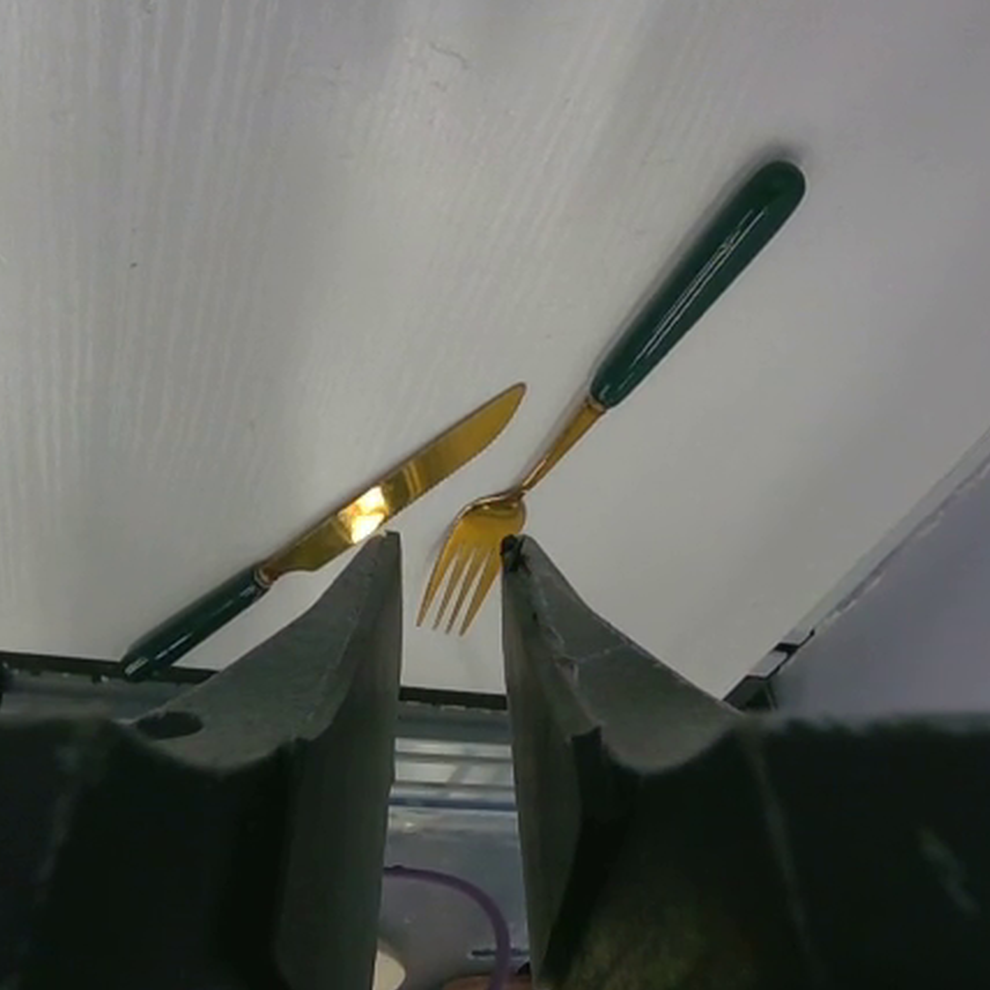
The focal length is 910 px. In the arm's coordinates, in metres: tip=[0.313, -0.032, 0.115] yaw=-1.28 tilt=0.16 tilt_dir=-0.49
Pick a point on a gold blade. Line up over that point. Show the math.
Gold blade: at (466, 440)
Where the gripper would land: (407, 221)
Gap right in the picture ~ 0.014 m
Gap up in the picture ~ -0.077 m
Picture right, in the arm's axes = (cos(yaw), sin(yaw)) = (cos(-1.28), sin(-1.28)) = (0.287, -0.958)
Picture up, in the arm's axes = (-sin(yaw), cos(yaw)) = (0.958, 0.287)
Move = gap right * picture right + gap up * picture up = 0.014 * (0.287, -0.958) + (-0.077) * (0.958, 0.287) = (-0.070, -0.036) m
Goal = tip + move = (0.313, -0.032) + (-0.070, -0.036) = (0.243, -0.068) m
Distance to move = sqrt((-0.070)**2 + (-0.036)**2) = 0.079 m
Already lined up (within 0.02 m)? 0.079 >= 0.02, so no
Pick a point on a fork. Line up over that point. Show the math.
Fork: at (769, 197)
Where the gripper would land: (407, 221)
Gap right in the picture ~ 0.087 m
Gap up in the picture ~ 0.007 m
Picture right, in the arm's axes = (cos(yaw), sin(yaw)) = (cos(-1.28), sin(-1.28)) = (0.287, -0.958)
Picture up, in the arm's axes = (-sin(yaw), cos(yaw)) = (0.958, 0.287)
Move = gap right * picture right + gap up * picture up = 0.087 * (0.287, -0.958) + 0.007 * (0.958, 0.287) = (0.032, -0.081) m
Goal = tip + move = (0.313, -0.032) + (0.032, -0.081) = (0.345, -0.113) m
Distance to move = sqrt(0.032**2 + (-0.081)**2) = 0.087 m
Already lined up (within 0.02 m)? 0.087 >= 0.02, so no
